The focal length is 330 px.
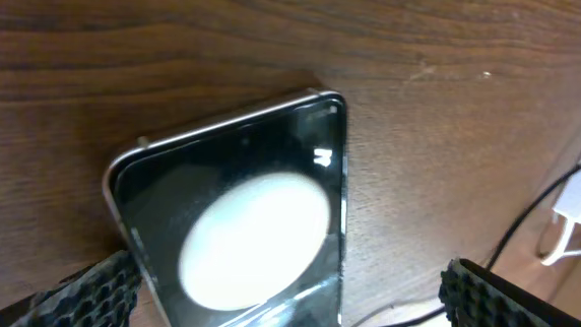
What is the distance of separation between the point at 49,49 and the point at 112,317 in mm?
65

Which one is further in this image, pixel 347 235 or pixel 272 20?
pixel 347 235

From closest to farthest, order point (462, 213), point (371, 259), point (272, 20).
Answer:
point (272, 20), point (371, 259), point (462, 213)

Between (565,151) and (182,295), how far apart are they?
0.326 metres

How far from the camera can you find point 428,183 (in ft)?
0.570

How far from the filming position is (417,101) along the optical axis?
0.137 meters

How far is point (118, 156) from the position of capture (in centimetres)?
7.7

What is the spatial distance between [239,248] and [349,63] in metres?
0.071

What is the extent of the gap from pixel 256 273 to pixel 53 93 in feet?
0.267

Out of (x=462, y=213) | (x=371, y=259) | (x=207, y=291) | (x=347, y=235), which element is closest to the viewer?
(x=207, y=291)

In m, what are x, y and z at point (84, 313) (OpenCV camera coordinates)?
(-0.046, 0.033, 0.074)

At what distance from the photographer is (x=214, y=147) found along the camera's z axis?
0.086 meters

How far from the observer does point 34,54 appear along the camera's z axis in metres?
0.066

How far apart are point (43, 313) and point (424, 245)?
7.73 inches

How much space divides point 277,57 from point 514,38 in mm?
131

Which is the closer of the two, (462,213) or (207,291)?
(207,291)

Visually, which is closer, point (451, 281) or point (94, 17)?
point (94, 17)

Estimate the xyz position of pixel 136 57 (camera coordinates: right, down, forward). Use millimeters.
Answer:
(-35, -24, 75)

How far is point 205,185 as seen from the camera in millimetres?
90

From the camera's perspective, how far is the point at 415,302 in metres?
0.245

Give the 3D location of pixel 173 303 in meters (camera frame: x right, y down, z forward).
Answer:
(-0.037, 0.044, 0.104)

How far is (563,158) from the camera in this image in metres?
0.283

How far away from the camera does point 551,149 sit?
0.834 ft
